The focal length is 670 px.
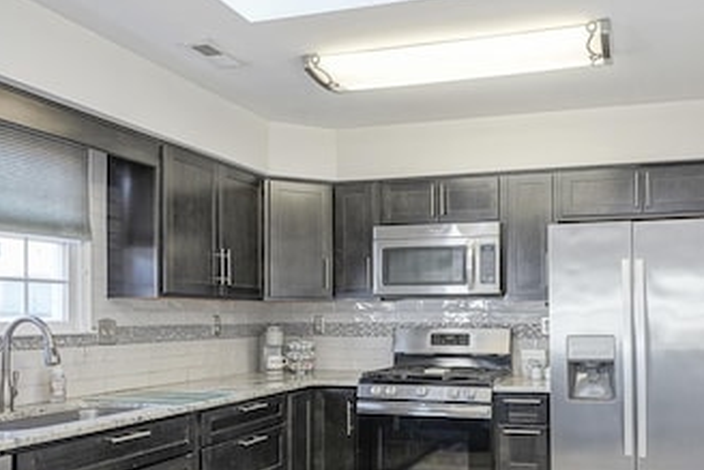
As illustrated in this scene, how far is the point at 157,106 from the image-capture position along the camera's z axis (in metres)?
3.56

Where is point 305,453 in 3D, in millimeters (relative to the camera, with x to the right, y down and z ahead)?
(-271, 1331, 3997)

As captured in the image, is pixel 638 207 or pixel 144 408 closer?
pixel 144 408

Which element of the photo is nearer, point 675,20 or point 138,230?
point 675,20

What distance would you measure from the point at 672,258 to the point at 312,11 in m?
2.06

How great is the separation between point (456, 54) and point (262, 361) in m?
2.64

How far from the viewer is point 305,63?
330 cm

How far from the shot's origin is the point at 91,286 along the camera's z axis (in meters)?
3.54

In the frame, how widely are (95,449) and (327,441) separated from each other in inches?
67.0

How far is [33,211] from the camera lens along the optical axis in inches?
128

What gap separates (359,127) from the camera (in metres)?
4.52

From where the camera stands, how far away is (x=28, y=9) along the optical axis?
2.92 meters

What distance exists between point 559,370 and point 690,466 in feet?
2.64

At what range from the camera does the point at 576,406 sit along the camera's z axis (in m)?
3.32

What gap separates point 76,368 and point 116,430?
82 centimetres

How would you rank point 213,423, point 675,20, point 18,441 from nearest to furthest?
point 18,441 < point 675,20 < point 213,423

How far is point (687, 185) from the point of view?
3670 mm

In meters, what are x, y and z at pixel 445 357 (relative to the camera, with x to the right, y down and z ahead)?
(0.62, 0.81, 4.32)

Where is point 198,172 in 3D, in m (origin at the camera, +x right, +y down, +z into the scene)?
(-0.82, -0.32, 3.89)

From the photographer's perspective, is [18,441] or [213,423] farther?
[213,423]

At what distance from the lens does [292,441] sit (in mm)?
3924

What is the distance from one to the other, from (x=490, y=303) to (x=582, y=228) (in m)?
1.06

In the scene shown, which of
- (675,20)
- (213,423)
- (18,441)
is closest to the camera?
(18,441)
